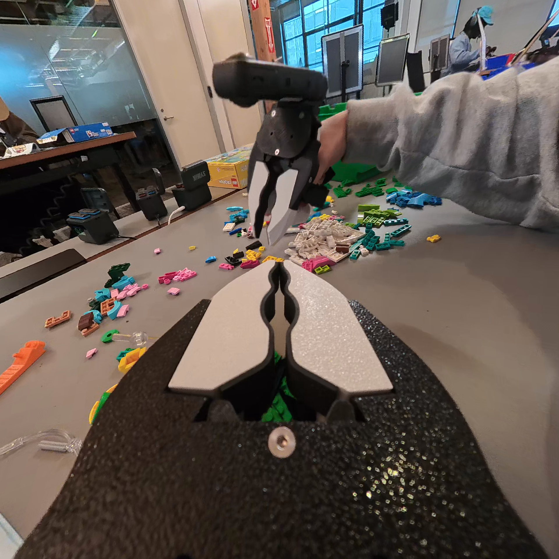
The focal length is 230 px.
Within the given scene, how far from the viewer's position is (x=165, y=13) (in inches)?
123.52

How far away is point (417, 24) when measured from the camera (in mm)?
4976

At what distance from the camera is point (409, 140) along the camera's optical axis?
0.260 m

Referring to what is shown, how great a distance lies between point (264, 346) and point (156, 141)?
4.491 m

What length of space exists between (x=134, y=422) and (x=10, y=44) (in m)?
4.220

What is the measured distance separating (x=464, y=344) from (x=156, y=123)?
14.751 ft

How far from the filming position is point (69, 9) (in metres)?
2.551

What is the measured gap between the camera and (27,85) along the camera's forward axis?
2484 mm

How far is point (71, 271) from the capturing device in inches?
15.03

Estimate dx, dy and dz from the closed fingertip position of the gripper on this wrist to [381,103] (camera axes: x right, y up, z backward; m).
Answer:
(0.115, 0.189, -0.121)

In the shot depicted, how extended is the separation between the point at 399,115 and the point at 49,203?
1.710 meters

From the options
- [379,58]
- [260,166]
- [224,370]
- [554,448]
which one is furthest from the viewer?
[379,58]

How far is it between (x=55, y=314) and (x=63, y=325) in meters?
0.035

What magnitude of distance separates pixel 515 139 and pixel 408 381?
1.012 ft

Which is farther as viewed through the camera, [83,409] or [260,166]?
[260,166]

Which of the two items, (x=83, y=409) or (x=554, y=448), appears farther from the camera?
(x=83, y=409)

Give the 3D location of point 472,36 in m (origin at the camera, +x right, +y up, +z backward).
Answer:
(2.051, 2.587, -2.494)

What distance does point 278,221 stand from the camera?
0.905 feet

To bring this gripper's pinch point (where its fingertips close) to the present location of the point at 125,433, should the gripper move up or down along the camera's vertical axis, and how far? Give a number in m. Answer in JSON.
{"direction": "down", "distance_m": 0.045}

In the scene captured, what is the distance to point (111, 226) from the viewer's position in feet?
1.515

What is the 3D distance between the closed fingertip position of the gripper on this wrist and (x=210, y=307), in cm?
6.2

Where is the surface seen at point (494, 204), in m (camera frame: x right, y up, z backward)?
(0.250, 0.087, -0.272)

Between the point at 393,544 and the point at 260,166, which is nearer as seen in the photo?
the point at 393,544

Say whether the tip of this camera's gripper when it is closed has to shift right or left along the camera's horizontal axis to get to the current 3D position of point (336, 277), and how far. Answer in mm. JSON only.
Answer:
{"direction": "right", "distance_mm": 63}

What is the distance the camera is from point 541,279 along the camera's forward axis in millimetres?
213

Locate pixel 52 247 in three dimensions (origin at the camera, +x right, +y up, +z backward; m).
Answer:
(-0.467, 0.065, -0.483)

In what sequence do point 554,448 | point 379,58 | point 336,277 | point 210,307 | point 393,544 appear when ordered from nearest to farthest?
1. point 393,544
2. point 210,307
3. point 554,448
4. point 336,277
5. point 379,58
